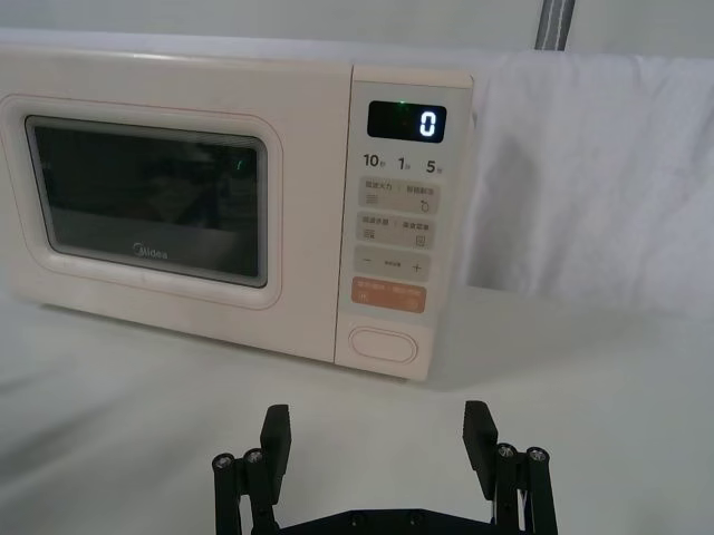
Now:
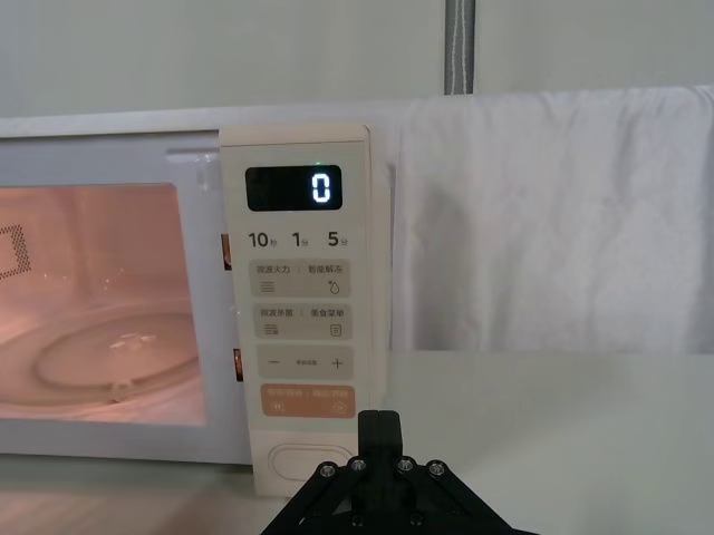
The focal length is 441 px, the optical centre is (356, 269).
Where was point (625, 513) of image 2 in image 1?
[629, 427]
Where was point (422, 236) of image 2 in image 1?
[490, 184]
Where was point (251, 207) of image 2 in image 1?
[369, 134]
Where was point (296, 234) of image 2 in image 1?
[401, 159]
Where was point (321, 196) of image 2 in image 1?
[427, 131]
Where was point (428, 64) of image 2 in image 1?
[525, 15]
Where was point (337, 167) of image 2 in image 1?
[444, 108]
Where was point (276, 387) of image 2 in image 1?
[364, 280]
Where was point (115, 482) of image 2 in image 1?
[224, 340]
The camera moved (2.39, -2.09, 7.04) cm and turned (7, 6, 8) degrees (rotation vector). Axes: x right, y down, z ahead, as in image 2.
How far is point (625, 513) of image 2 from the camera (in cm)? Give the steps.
In image 1: (629, 427)
Lens distortion: small
Without the rotation = (629, 427) rotated by (-7, -6, -8) degrees = (602, 442)
Shift in y = 442 - 513 = -71 px
Pixels from centre = 442 - 269 = 173 px
Depth = (focal length × move down - pixels from centre × move ahead) / shift = (441 × (-2.09) - 173 × 7.04) / (-71) = (-921.69 - 1217.92) / (-71) = -2139.61 / (-71) = 30.1 cm
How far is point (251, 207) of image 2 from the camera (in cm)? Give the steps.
In image 1: (369, 134)
Lens distortion: small
Without the rotation = (369, 134) rotated by (-7, -6, -8) degrees = (308, 193)
Shift in x = 308 - 251 = 57 px
Pixels from centre = 308 - 356 = -48 px
Depth = (focal length × move right - pixels from centre × move ahead) / shift = (441 × 2.39 - (-48) × 7.04) / 57 = (1053.99 - (-337.92)) / 57 = 1391.91 / 57 = 24.4 cm
